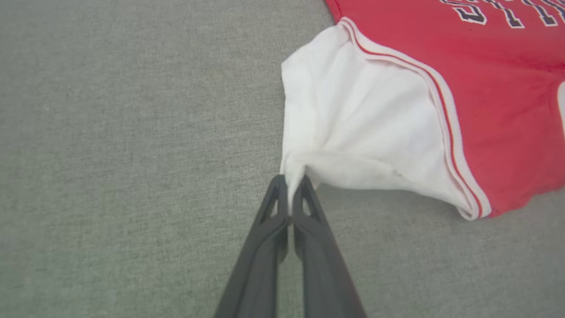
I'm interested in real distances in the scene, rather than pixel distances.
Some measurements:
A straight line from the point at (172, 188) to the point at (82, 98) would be 9.9 cm long.
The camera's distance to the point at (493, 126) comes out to 15.3 cm.
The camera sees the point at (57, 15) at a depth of 23.9 cm.
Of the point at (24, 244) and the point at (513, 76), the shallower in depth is the point at (24, 244).
